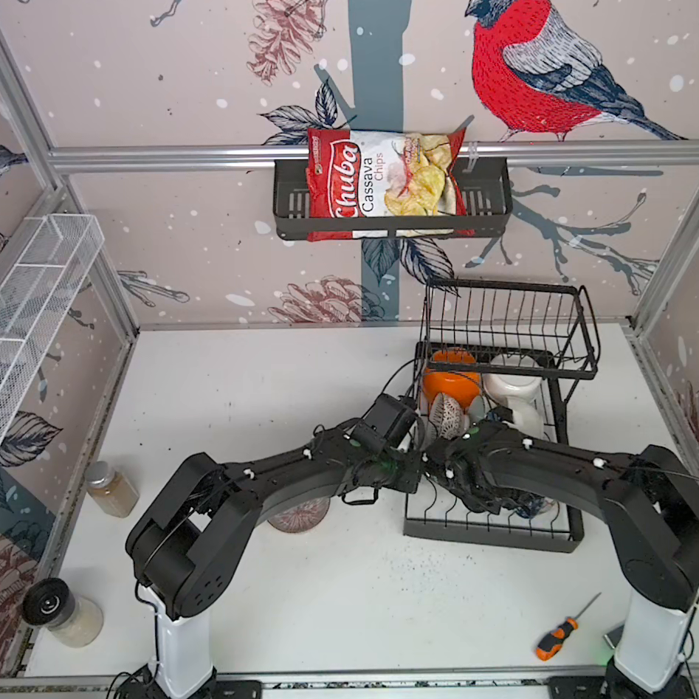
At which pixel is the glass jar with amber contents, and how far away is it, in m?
(109, 489), 0.882 m
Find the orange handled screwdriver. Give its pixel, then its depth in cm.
(552, 644), 79.0 cm
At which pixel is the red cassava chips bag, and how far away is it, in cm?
(349, 172), 88.2 cm
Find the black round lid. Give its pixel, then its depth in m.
(48, 592), 0.742 m
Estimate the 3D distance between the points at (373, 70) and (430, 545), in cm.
79.0
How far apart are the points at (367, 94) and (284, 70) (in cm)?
14.2
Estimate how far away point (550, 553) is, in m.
0.879
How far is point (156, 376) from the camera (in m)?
1.179
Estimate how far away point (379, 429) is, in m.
0.732
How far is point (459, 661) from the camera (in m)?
0.792
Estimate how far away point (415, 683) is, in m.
0.779
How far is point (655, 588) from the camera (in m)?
0.504
